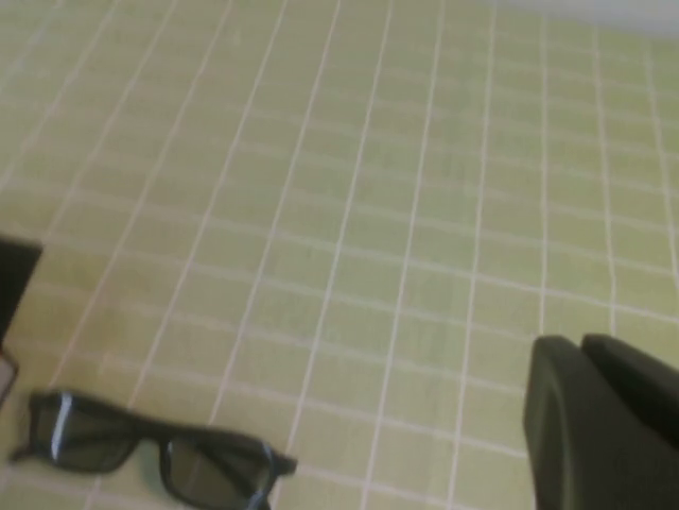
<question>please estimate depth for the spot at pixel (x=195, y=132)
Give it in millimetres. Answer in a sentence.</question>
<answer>From the lens, the spot at pixel (x=195, y=132) is about 507 mm away.</answer>
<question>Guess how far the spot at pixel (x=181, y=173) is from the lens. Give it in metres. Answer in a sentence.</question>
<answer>In camera coordinates, the spot at pixel (x=181, y=173) has a depth of 0.483 m.</answer>
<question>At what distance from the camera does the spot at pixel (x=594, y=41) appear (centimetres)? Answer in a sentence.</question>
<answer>The distance between the lens and the spot at pixel (x=594, y=41) is 61.4 cm.</answer>
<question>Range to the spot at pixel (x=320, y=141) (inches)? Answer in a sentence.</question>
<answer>In this image, the depth of the spot at pixel (x=320, y=141) is roughly 20.2 in.</answer>
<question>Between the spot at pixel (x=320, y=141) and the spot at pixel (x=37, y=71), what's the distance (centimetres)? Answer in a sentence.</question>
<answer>In the real scene, the spot at pixel (x=320, y=141) and the spot at pixel (x=37, y=71) are separated by 23.9 cm, point to point.</answer>
